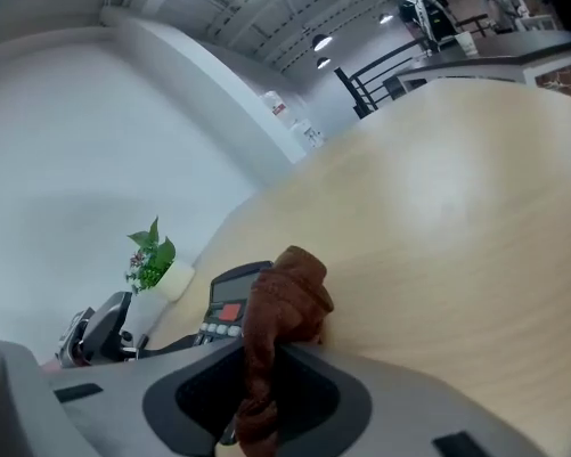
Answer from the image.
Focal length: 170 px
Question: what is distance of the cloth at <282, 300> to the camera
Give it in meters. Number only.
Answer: 0.094

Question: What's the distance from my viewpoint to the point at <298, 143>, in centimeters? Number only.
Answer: 155.8

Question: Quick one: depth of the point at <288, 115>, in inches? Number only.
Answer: 68.1

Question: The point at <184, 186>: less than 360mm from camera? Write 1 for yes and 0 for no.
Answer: 0

